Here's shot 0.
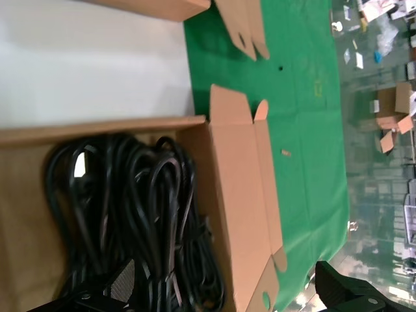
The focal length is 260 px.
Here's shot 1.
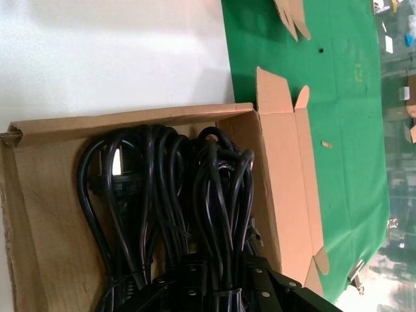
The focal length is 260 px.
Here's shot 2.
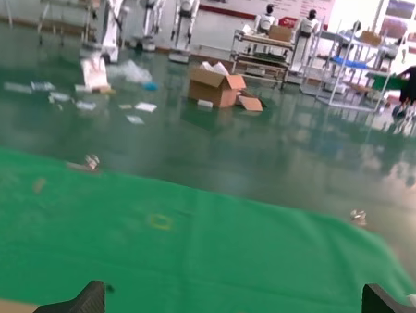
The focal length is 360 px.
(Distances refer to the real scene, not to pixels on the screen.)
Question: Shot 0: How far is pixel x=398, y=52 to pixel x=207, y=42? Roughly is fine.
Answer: About 611 centimetres apart.

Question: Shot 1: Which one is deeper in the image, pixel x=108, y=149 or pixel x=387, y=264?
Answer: I think pixel x=387, y=264.

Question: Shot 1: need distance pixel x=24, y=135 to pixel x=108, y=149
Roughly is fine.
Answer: That's roughly 5 centimetres.

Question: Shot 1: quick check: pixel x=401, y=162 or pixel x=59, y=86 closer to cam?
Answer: pixel x=59, y=86

